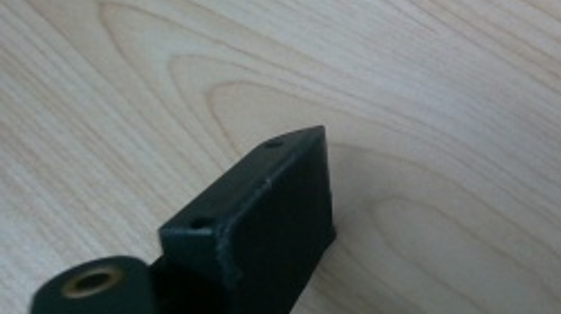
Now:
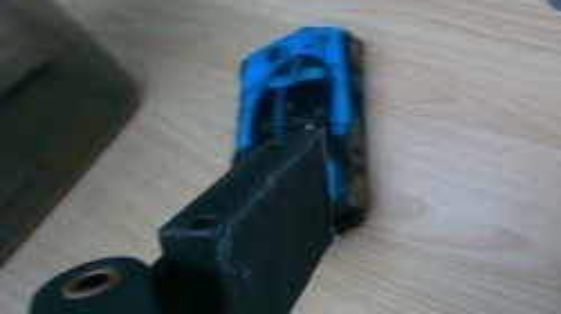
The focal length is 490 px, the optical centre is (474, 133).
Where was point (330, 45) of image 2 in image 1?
out of view
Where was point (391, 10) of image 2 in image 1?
out of view
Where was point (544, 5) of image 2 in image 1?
out of view
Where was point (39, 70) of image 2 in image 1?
out of view
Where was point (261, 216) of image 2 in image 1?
on the gripper
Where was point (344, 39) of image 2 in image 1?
out of view
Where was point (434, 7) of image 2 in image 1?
out of view
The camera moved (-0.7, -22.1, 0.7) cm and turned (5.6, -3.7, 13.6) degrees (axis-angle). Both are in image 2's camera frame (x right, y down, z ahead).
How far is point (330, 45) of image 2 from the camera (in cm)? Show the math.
In image 1: out of view, so can't triangulate
Depth ≈ 28.1 cm
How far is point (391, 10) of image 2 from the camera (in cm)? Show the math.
In image 1: out of view, so can't triangulate
Depth ≈ 31.9 cm
